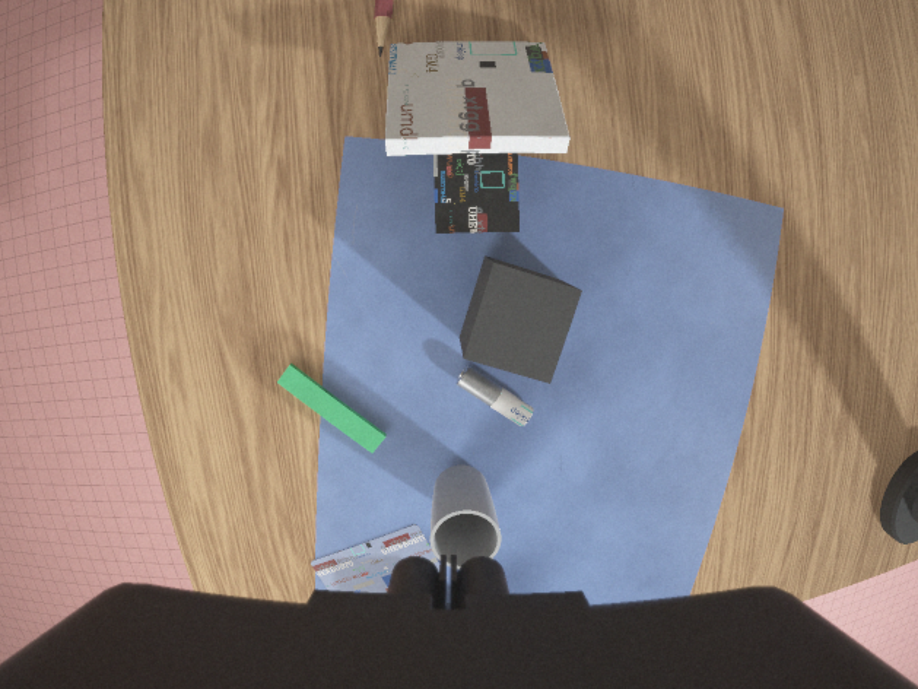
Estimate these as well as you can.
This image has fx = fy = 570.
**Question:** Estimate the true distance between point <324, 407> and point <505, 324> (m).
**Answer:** 0.13 meters

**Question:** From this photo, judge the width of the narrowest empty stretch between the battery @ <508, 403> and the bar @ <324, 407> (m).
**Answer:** 0.06 meters

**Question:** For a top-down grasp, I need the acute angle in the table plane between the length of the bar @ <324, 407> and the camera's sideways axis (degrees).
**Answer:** 39 degrees

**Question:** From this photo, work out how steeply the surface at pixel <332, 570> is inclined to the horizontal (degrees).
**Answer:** 0 degrees

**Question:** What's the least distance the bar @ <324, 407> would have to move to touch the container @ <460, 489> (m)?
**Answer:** 0.04 meters

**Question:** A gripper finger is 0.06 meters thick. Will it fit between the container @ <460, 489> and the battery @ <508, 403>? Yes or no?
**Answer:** no

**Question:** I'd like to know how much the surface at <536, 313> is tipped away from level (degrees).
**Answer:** 0 degrees

